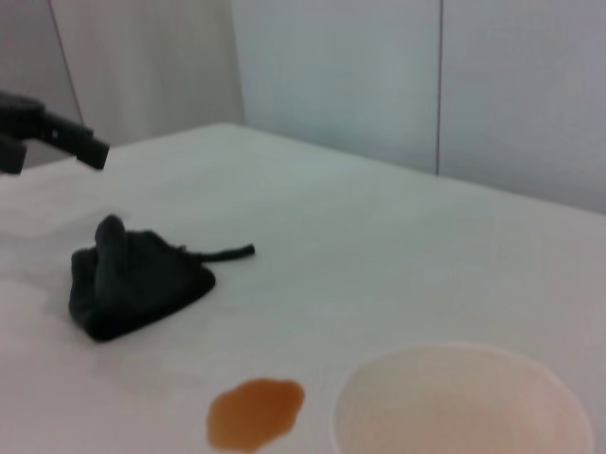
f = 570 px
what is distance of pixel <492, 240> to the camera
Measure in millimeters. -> It's roughly 446 mm from the lens.
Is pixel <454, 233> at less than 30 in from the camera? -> Yes
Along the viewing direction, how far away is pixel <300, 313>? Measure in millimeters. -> Roughly 368 mm.
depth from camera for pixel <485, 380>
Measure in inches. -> 11.5 in or so.
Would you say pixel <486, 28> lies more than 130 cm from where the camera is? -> No
